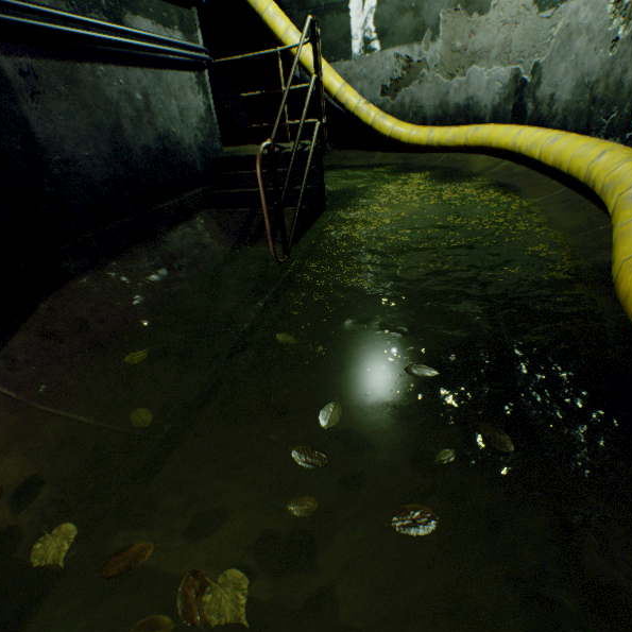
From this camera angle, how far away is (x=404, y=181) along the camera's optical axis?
6.43 m

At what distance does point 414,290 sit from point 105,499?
2.47 meters

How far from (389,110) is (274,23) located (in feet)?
9.45

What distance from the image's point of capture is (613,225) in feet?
7.86

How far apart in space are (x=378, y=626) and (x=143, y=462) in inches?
43.9

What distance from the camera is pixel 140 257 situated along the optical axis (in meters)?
2.98

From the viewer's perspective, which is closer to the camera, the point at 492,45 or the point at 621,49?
the point at 621,49

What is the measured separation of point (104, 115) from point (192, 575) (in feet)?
11.2

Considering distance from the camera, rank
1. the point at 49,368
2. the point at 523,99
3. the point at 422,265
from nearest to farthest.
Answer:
the point at 49,368 → the point at 422,265 → the point at 523,99

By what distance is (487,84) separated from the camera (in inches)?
236

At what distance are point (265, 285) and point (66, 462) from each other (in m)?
1.84

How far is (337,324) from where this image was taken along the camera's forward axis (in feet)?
8.40

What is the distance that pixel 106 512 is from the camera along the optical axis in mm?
1345

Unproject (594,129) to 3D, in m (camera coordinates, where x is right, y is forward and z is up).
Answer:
(3.27, 3.99, 2.20)

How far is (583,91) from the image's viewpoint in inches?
165

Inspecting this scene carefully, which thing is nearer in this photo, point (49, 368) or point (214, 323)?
point (49, 368)

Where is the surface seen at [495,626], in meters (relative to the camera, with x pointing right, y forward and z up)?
(0.55, 1.04, -0.94)

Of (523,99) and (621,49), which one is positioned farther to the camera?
(523,99)

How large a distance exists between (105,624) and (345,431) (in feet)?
3.67

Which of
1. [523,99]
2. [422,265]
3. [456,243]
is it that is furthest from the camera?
[523,99]

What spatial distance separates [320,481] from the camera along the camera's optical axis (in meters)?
1.49

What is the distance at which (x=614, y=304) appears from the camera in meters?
2.10

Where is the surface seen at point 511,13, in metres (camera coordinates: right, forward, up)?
(3.04, 5.26, 4.70)
